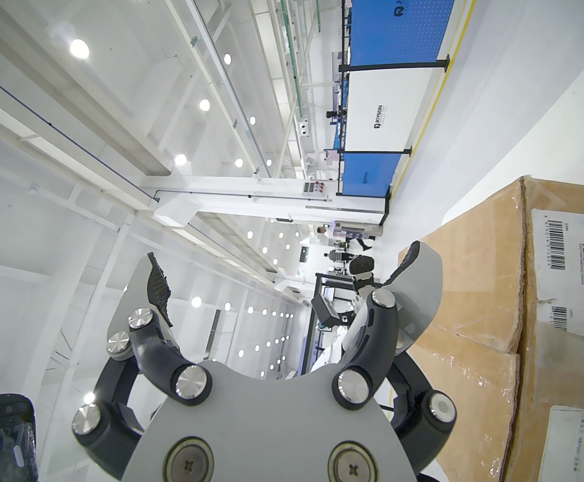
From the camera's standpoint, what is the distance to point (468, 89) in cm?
169.6

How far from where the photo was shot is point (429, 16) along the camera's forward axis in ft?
6.191

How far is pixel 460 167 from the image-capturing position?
1795mm

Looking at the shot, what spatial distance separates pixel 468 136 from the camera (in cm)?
168.1

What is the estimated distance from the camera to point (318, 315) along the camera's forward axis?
466 mm

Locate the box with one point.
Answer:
(478, 283)

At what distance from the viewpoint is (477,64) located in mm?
1551

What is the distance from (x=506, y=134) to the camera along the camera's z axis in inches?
48.10

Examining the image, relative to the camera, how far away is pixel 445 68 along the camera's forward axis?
219.4cm
